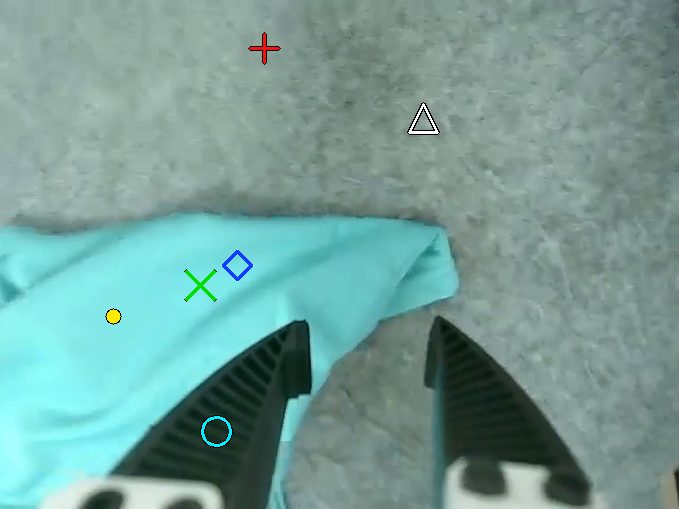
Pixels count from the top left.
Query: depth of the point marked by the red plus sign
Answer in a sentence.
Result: It's about 10.8 inches away.
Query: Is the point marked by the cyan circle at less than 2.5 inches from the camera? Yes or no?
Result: no
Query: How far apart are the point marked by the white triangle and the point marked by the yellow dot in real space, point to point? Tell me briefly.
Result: Approximately 8.1 inches.
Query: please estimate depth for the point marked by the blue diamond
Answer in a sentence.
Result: It's 10.3 inches away.
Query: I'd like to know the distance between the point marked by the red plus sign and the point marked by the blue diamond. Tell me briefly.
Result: Roughly 4.9 inches in a straight line.
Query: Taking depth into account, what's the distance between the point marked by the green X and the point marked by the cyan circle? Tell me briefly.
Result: Approximately 7.1 inches.
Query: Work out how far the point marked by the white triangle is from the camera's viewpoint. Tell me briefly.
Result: About 10.6 inches.
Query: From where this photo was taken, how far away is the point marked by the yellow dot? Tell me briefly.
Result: About 10.5 inches.
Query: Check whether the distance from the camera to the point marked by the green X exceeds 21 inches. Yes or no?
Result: no
